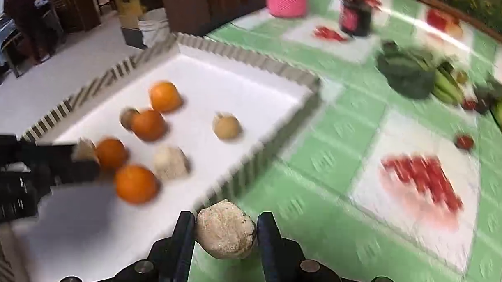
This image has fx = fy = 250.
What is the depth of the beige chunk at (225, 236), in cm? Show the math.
Real size ≈ 2.9 cm
Edges: (225, 199), (225, 258)
Apparent size = 258 − 199 = 59 px
Depth = focal length × real size ÷ apparent size = 250 × 2.9 ÷ 59 = 12.3 cm
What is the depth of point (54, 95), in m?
1.840
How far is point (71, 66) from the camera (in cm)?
218.5
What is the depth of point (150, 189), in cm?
18.7
